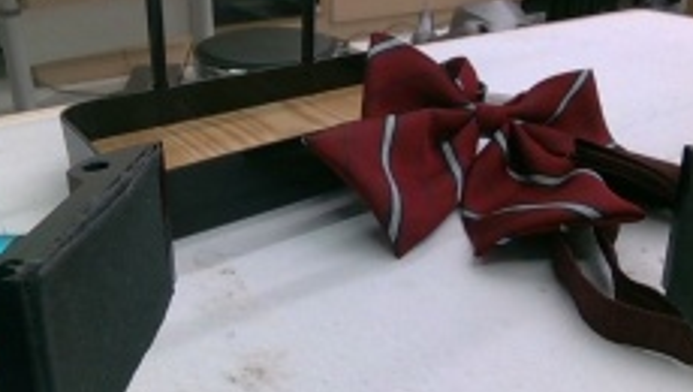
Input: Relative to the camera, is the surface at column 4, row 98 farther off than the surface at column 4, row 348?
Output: Yes.
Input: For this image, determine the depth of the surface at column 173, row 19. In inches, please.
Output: The z-distance from the camera to the surface at column 173, row 19 is 78 inches.
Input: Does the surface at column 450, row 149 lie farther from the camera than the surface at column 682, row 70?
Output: No.
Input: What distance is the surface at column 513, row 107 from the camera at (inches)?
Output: The picture puts the surface at column 513, row 107 at a depth of 12 inches.
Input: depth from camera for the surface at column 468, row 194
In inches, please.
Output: The estimated depth of the surface at column 468, row 194 from the camera is 11 inches.
